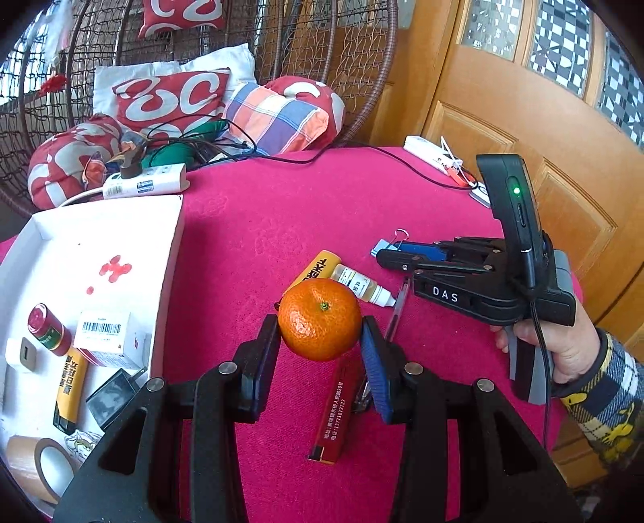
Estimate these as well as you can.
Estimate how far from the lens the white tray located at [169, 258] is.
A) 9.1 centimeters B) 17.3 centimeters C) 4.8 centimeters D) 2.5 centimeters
B) 17.3 centimeters
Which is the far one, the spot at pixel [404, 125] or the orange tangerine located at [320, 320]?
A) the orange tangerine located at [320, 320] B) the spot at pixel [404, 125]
B) the spot at pixel [404, 125]
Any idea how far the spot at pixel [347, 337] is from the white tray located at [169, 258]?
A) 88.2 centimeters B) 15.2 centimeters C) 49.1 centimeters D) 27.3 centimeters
B) 15.2 centimeters
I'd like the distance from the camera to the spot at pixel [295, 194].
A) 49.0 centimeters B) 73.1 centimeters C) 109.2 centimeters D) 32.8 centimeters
D) 32.8 centimeters
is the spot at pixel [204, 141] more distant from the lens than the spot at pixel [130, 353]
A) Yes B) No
A) Yes
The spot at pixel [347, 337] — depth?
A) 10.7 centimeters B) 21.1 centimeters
A) 10.7 centimeters
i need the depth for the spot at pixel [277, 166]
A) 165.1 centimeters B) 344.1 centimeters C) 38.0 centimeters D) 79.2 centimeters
C) 38.0 centimeters
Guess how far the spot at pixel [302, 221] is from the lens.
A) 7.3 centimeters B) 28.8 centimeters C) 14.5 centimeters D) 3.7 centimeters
B) 28.8 centimeters
